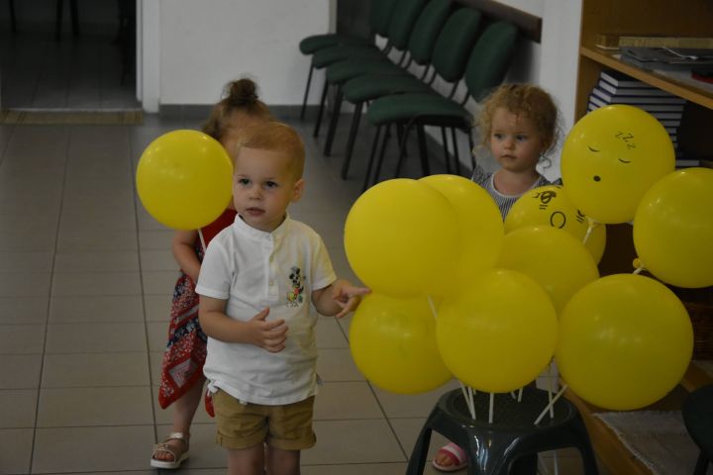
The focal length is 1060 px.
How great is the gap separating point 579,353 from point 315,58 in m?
4.85

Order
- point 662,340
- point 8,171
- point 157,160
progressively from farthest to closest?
point 8,171, point 157,160, point 662,340

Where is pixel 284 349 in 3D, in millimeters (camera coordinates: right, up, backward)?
(-140, -219, -2068)

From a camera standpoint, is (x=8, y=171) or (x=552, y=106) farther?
(x=8, y=171)

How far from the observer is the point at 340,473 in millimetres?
2676

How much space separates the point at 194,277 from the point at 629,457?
45.3 inches

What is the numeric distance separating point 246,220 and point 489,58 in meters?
2.91

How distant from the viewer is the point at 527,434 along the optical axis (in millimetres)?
1898

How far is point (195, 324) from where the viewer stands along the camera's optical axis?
2545mm

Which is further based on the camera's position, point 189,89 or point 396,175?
point 189,89

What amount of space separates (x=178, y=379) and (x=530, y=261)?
1.03 meters

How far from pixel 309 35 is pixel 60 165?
2211mm

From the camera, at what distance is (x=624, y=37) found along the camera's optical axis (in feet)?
9.33

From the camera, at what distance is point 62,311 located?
12.1ft

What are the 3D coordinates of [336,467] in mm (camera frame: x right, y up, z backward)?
(-52, -587, -2705)

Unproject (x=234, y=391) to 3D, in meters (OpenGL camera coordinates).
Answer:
(-0.24, -0.30, -2.08)

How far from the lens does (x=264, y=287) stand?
2047 millimetres

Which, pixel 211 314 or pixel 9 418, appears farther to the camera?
pixel 9 418

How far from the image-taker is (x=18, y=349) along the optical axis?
3.34 m

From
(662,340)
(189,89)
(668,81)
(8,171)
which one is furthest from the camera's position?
(189,89)

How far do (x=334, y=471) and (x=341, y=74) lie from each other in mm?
3447

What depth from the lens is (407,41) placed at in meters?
5.98

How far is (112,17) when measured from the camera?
414 inches
